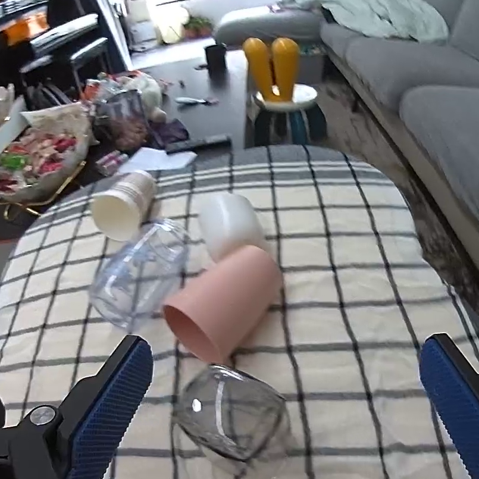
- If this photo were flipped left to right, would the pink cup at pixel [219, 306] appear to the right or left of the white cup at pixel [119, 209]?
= left
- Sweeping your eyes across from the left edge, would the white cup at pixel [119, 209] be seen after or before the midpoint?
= before
